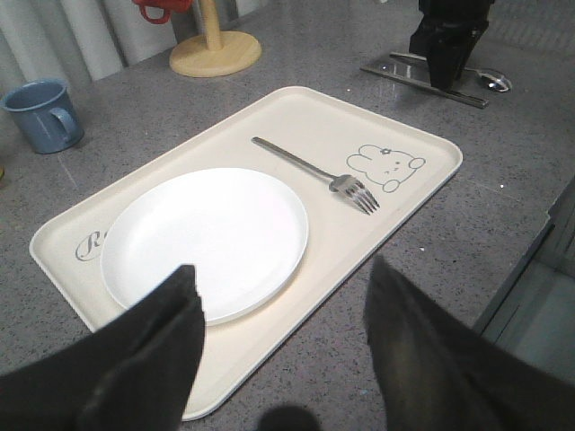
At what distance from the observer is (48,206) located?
1.580ft

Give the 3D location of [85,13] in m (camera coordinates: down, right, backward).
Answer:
(-0.274, -0.305, -0.670)

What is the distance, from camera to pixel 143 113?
616 millimetres

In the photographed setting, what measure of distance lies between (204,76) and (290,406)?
1.717 ft

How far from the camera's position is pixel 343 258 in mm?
381

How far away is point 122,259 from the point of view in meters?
0.40

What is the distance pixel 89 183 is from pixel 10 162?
13.4cm

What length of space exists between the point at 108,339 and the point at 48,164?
0.54 meters

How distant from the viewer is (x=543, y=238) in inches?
15.37

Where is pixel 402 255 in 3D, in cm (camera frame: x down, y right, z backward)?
(5.1, 9.8, -37.7)

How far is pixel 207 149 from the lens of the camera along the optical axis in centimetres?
52.7

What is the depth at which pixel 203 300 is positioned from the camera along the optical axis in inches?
14.22

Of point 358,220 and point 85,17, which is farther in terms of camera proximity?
point 85,17

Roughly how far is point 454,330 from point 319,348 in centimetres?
25.5

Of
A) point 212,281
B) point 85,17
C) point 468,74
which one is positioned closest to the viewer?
point 212,281

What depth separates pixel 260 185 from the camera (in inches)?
17.84

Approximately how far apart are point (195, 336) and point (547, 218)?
381mm

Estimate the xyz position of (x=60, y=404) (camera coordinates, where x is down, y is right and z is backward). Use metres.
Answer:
(0.029, -0.031, -0.061)

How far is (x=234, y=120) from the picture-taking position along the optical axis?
560 mm

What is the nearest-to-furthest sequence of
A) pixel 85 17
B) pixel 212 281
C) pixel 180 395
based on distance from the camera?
pixel 180 395 → pixel 212 281 → pixel 85 17

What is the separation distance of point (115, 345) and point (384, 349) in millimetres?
61

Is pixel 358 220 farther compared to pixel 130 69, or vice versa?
pixel 130 69

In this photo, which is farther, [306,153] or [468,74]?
[468,74]
